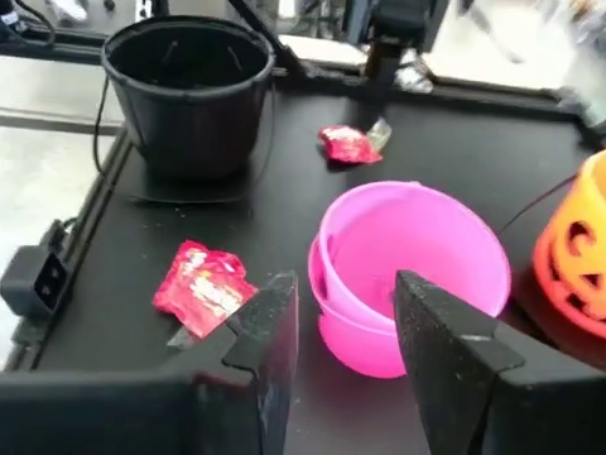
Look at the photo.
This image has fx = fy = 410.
Ignoring sideways offset, the red packet near (203, 291) is ahead of the fingertips along the approach axis by 217mm.
